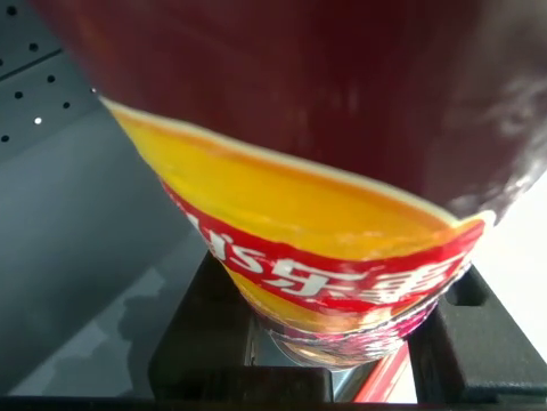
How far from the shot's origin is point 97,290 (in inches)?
9.72

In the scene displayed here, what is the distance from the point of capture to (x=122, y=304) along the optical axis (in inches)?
9.62

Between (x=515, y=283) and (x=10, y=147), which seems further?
(x=515, y=283)

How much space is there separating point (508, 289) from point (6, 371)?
428 mm

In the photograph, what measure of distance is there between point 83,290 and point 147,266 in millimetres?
41

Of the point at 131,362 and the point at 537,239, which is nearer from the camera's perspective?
the point at 131,362

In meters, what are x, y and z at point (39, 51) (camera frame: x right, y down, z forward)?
(-0.159, -0.105, 0.264)

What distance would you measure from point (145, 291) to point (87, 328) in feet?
0.128

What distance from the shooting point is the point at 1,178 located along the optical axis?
0.915 feet

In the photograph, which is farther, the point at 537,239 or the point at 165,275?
the point at 537,239

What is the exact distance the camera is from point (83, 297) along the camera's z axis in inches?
9.61

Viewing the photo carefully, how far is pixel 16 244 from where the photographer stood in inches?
10.06

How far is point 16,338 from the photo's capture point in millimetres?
227

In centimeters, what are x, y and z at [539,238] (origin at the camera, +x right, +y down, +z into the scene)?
(30.6, 3.7, 40.5)

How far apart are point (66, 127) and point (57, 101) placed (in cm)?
2.4

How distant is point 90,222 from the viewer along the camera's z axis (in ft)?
0.888

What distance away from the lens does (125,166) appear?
0.965 feet
